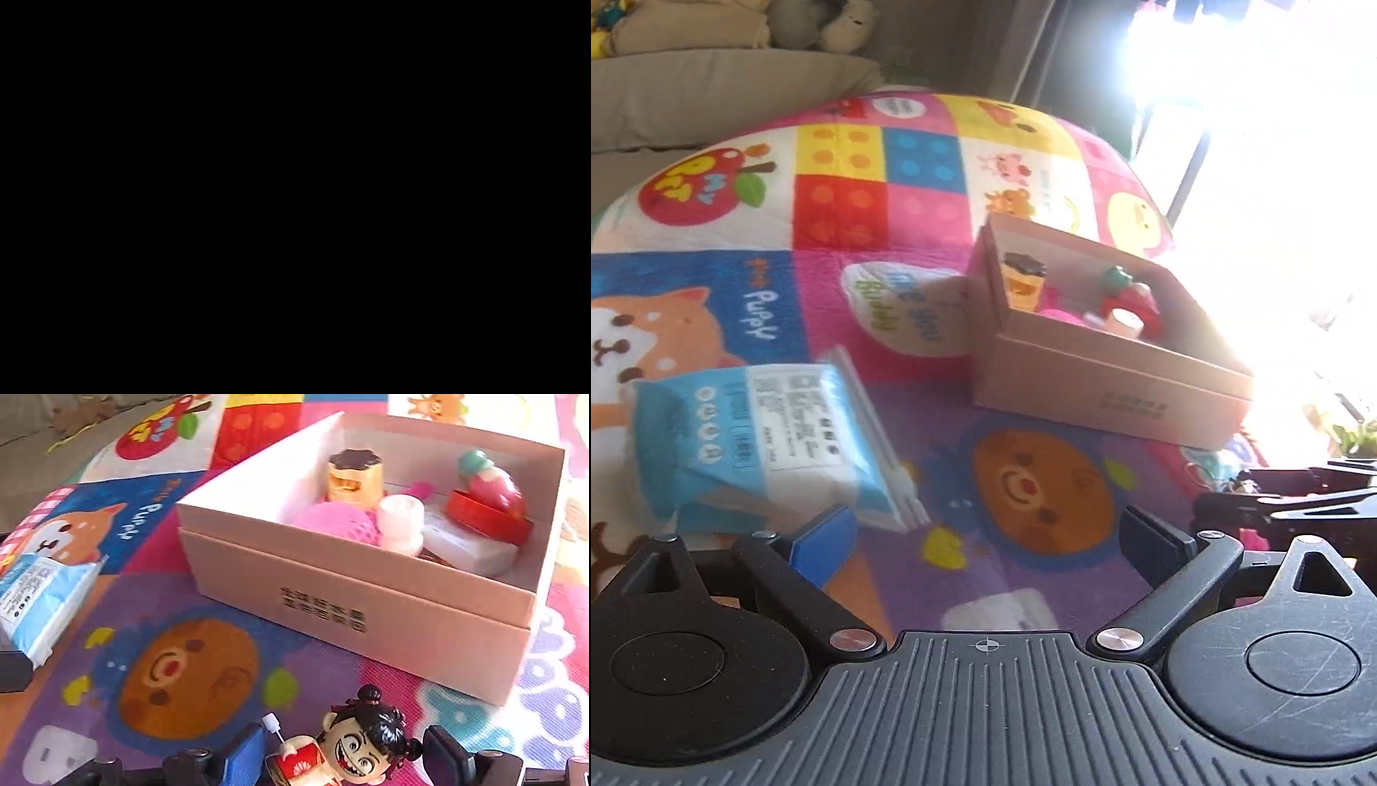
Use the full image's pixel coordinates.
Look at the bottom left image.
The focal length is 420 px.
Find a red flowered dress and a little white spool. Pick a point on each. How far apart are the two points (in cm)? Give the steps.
Red flowered dress: at (338, 767), depth ~ 13.2 cm
Little white spool: at (399, 522), depth ~ 23.4 cm
Offset in the image plane ~ 11.3 cm
Depth offset = 23.4 - 13.2 = 10.2 cm
Straight-line distance = sqrt(offset in the image plane**2 + depth offset**2) = sqrt(11.3**2 + 10.2**2) = 15.2 cm
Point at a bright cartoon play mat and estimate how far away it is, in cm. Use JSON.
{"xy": [181, 613], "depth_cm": 25.7}
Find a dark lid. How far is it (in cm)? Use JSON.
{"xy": [355, 458], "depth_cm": 30.9}
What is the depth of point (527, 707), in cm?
19.1
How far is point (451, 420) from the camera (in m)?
0.42
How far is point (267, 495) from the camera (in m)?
0.29
